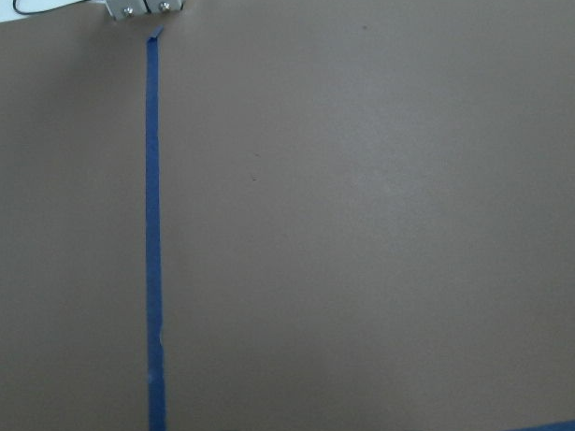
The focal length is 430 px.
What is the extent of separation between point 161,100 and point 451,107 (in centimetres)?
22.9

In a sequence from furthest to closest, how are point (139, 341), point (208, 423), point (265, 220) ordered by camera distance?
point (265, 220)
point (139, 341)
point (208, 423)

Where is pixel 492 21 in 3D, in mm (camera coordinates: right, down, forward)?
(176, -167, 373)

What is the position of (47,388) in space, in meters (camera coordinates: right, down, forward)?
(-0.143, 0.103, 0.254)

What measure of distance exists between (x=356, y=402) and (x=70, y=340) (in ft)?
0.581

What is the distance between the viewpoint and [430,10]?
38.2 cm

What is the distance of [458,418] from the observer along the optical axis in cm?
23.6

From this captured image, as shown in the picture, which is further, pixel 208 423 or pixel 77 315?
pixel 77 315

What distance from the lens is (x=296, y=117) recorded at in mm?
337

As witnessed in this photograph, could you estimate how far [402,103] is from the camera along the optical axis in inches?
13.30

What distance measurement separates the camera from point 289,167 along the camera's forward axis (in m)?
0.316

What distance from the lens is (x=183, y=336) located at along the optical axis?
0.265m

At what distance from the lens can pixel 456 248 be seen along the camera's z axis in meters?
0.282

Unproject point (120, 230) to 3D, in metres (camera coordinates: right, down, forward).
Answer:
(-0.116, 0.010, 0.299)

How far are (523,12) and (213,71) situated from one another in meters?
0.272

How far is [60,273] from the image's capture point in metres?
0.287

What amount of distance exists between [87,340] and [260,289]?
0.365 ft

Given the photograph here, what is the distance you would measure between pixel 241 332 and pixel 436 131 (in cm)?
20.3

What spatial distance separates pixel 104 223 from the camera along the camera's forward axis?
0.991ft

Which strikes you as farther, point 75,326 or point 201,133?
point 201,133

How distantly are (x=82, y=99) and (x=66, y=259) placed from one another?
143 mm

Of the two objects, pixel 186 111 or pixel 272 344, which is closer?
pixel 272 344

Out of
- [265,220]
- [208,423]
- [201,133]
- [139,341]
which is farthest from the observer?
[201,133]
